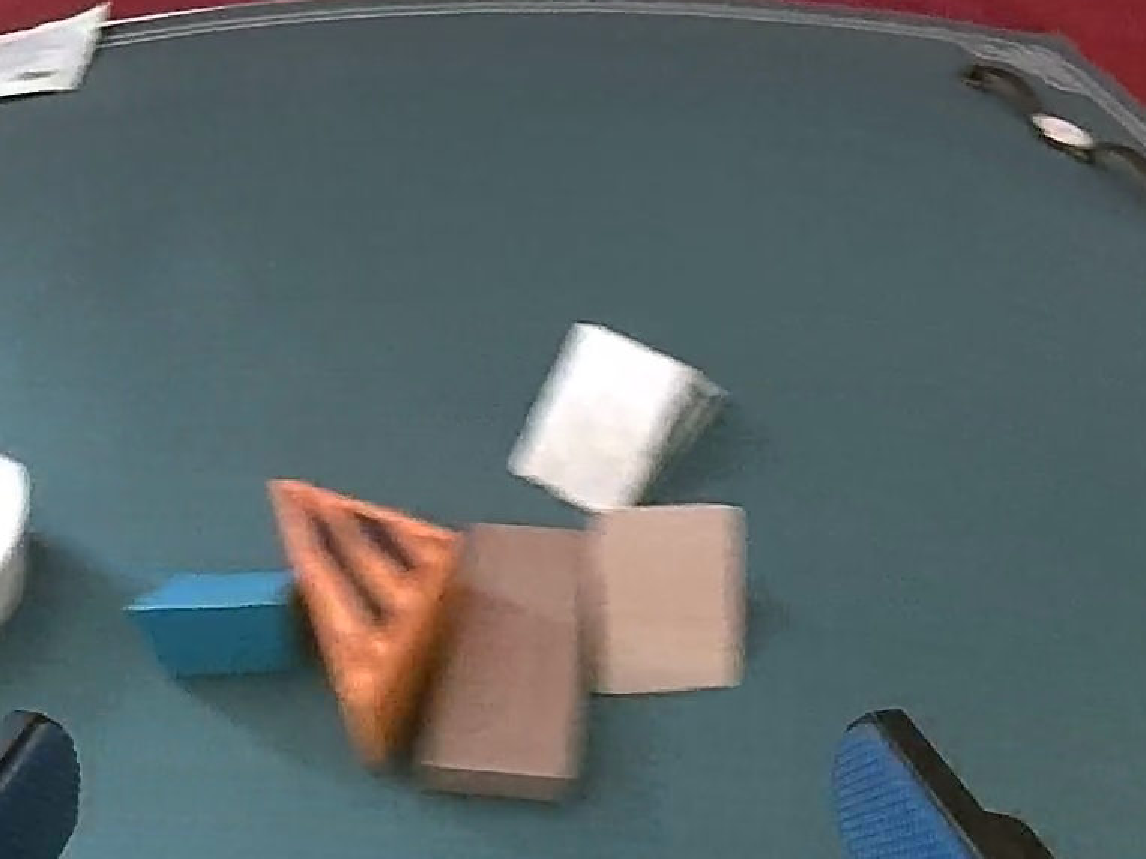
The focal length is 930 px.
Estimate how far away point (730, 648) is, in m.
0.19
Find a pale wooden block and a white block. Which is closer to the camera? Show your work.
Pale wooden block: pixel (669, 596), depth ≈ 18.6 cm
White block: pixel (616, 416), depth ≈ 21.9 cm
Comparison: 18.6 < 21.9
Answer: pale wooden block
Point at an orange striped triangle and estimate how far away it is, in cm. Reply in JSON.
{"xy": [376, 596], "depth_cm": 17.0}
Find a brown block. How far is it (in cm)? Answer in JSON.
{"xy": [511, 687], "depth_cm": 17.3}
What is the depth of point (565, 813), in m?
0.17
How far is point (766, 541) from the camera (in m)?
0.21
